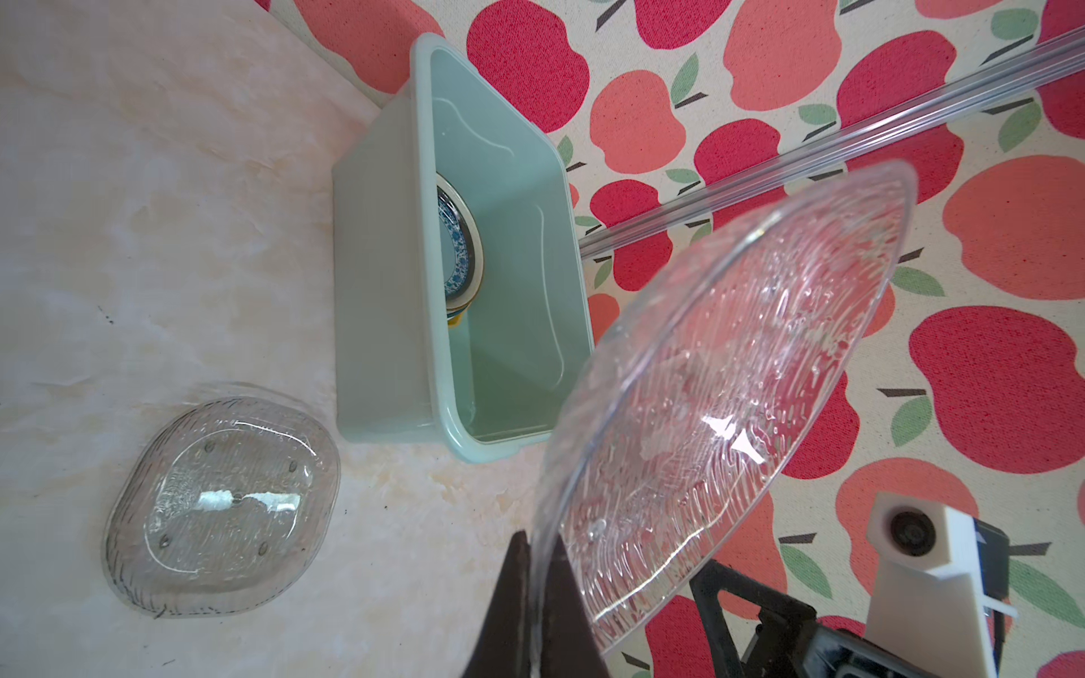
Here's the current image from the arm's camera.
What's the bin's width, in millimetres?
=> 291
